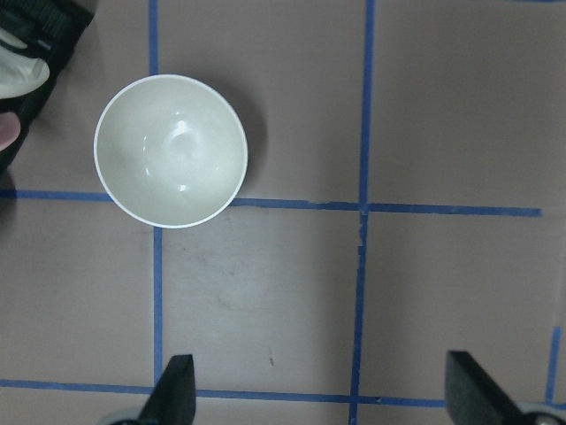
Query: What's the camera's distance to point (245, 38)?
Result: Approx. 456 mm.
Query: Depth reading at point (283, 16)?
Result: Approx. 452 mm.
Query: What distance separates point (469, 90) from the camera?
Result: Approx. 460 mm.
